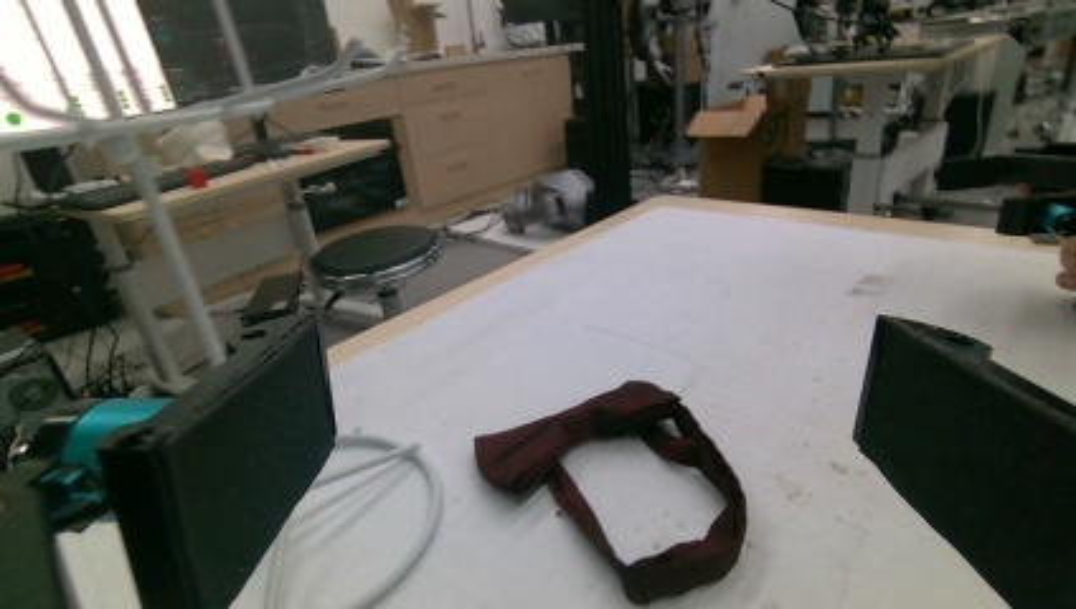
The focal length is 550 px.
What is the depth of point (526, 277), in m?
0.562
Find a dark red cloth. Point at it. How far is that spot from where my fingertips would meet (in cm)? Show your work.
Where the fingertips would meet: pixel (585, 341), depth ≈ 11.4 cm
Dark red cloth: pixel (516, 452), depth ≈ 30.1 cm
Ahead = object depth - fingertip depth = 30.1 - 11.4 = 18.7 cm
Right of the fingertips ≈ -2.2 cm
Down from the fingertips ≈ 7.4 cm
Distance = √(ahead² + right² + down²) = √(18.7² + (-2.2)² + 7.4²) = 20.2 cm
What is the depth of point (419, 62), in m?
2.773
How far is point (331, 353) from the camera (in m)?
0.500
